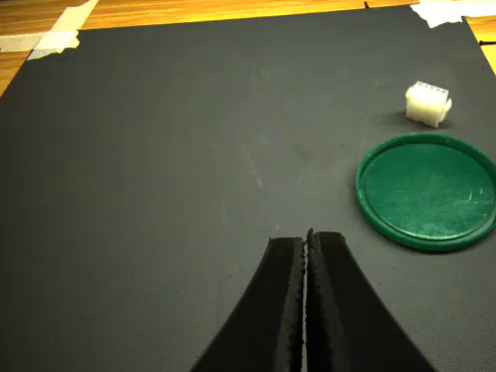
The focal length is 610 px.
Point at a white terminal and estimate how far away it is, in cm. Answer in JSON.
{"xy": [427, 104], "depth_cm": 36.9}
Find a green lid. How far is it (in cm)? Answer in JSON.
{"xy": [432, 190], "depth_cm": 33.4}
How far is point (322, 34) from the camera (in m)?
0.461
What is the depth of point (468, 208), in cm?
32.3
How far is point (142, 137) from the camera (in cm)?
39.3
